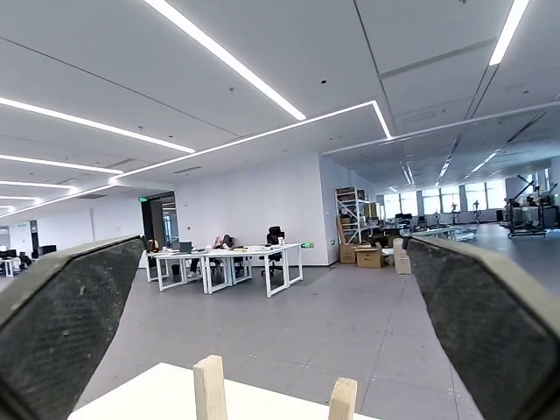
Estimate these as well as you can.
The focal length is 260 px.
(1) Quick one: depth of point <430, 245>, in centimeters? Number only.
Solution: 8.2
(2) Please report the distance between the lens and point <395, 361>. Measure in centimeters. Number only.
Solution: 189.2
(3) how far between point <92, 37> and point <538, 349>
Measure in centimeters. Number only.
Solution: 295.3
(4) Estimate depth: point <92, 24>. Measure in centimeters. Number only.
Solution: 197.7
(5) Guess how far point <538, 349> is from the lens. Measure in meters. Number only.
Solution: 0.052
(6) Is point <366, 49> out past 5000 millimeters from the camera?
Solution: No
